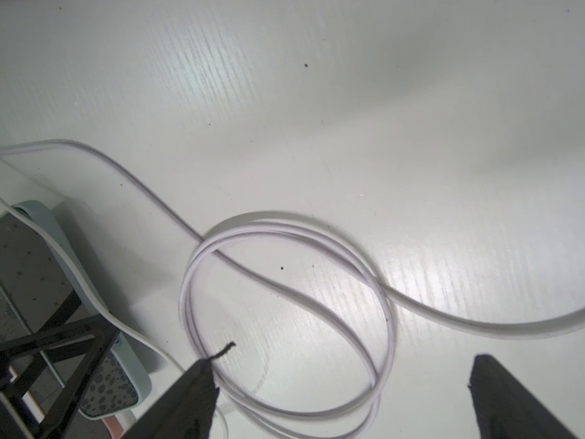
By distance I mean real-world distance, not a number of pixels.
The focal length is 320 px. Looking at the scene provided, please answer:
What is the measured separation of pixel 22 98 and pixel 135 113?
97mm

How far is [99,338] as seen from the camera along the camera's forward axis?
0.24m

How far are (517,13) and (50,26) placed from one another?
0.868 ft

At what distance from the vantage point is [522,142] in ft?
0.42

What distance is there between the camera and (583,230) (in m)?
0.13

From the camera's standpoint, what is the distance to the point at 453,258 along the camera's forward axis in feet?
0.51

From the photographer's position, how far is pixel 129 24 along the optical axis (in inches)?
7.66

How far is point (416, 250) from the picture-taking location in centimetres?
16.2

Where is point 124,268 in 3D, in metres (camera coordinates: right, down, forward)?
(-0.116, 0.031, 0.255)

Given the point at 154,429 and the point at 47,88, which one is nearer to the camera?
the point at 154,429

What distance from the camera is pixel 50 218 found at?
25.5cm

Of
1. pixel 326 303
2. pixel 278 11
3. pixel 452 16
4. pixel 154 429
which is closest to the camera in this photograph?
pixel 154 429

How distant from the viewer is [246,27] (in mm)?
166

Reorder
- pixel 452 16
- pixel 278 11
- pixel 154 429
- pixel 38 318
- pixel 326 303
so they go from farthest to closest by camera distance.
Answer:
pixel 38 318 > pixel 326 303 > pixel 278 11 > pixel 452 16 > pixel 154 429

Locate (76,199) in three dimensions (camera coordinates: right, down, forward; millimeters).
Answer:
(-149, -15, 255)

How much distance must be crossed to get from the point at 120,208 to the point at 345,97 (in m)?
0.17

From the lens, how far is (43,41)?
225 mm

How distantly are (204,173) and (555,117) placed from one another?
184 millimetres

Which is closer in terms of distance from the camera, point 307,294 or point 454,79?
point 454,79

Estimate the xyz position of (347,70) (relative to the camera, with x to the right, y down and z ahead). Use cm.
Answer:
(2.7, -6.8, 15.1)

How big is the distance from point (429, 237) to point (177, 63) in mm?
165

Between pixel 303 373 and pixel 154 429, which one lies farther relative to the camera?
pixel 303 373

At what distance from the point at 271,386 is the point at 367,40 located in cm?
20.9
